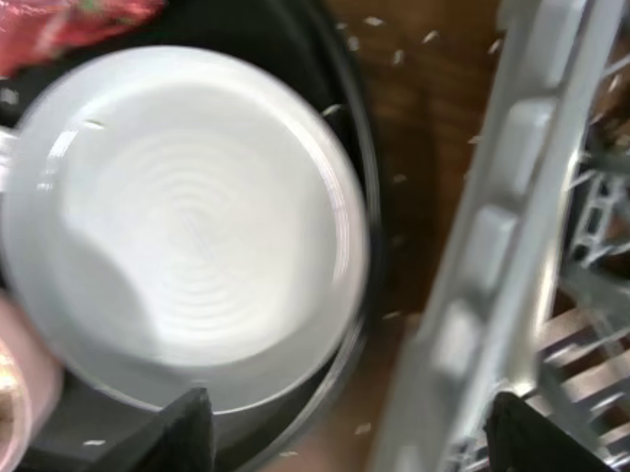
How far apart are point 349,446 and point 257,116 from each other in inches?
7.49

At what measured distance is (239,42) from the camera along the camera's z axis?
0.739 feet

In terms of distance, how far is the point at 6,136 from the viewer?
0.804 feet

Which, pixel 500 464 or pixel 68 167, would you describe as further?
pixel 68 167

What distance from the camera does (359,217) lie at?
0.235 metres

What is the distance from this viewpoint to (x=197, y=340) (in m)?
0.260

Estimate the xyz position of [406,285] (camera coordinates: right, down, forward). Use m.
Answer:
(0.048, 0.026, 0.244)

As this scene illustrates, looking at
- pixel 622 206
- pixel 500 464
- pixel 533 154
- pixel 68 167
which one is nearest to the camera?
pixel 500 464

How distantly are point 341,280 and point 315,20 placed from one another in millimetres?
126

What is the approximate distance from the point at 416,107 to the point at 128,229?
15.9cm

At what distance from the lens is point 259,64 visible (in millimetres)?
227

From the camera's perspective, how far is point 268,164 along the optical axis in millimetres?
234

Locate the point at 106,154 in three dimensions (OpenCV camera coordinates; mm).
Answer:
(-104, -41, 241)

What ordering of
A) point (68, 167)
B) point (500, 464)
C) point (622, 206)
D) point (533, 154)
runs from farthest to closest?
point (68, 167) > point (622, 206) > point (533, 154) > point (500, 464)

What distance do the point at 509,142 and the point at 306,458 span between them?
0.762ft

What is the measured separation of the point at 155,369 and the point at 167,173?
4.36 inches

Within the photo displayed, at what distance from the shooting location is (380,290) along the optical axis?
246mm

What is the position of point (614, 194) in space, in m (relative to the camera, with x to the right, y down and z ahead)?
(0.143, -0.020, 0.214)

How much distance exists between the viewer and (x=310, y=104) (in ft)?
0.749

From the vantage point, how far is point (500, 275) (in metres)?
0.115

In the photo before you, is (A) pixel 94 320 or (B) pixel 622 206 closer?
(B) pixel 622 206

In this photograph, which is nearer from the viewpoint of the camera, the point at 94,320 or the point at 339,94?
the point at 339,94

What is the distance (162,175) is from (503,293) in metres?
0.182
